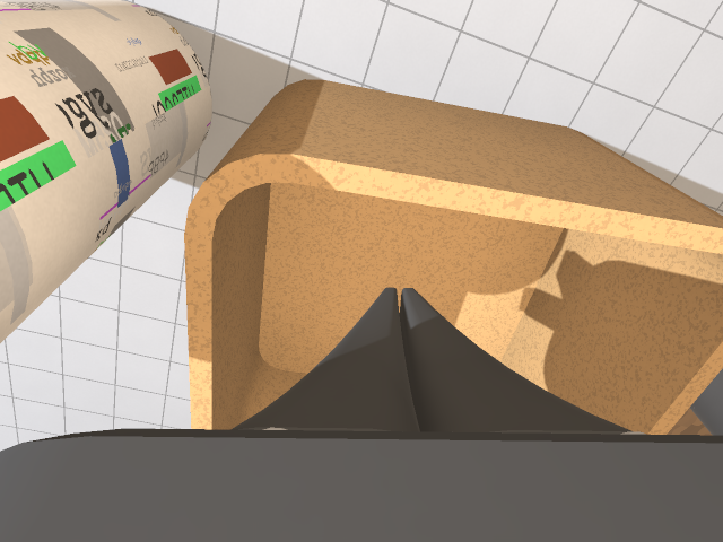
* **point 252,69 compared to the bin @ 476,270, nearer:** point 252,69
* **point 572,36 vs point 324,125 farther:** point 572,36
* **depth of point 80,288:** 7.5 inches
